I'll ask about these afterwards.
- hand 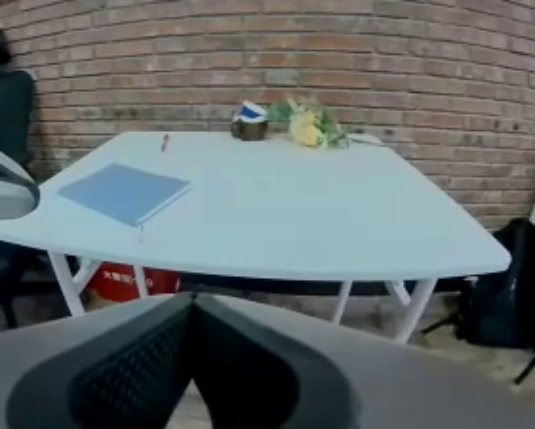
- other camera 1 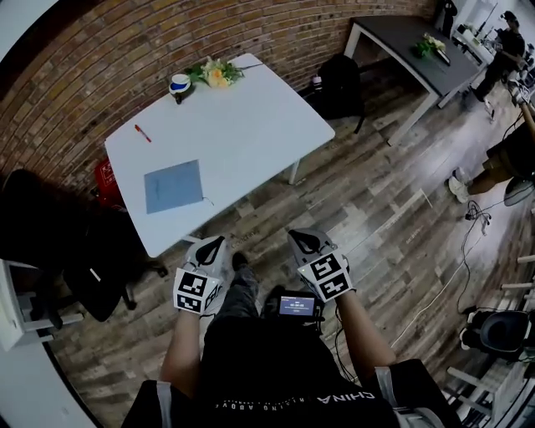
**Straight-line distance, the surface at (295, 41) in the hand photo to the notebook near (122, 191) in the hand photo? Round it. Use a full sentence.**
Measured point to point, the surface at (295, 41) in the hand photo and the notebook near (122, 191) in the hand photo are 72 centimeters apart.

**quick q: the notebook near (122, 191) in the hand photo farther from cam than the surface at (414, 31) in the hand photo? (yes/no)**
no

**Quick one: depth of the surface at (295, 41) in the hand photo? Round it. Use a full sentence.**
Seen from the camera, the surface at (295, 41) in the hand photo lies at a depth of 83 centimeters.

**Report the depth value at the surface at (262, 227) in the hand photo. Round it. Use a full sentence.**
In camera coordinates, the surface at (262, 227) in the hand photo has a depth of 42 centimeters.

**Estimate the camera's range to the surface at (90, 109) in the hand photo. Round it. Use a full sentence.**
Relative to the camera, the surface at (90, 109) in the hand photo sits at a depth of 92 centimeters.

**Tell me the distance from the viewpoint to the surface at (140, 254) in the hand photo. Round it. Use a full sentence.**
The image puts the surface at (140, 254) in the hand photo at a depth of 35 centimeters.

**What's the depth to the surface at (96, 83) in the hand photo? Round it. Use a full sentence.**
The surface at (96, 83) in the hand photo lies at roughly 86 centimeters from the camera.

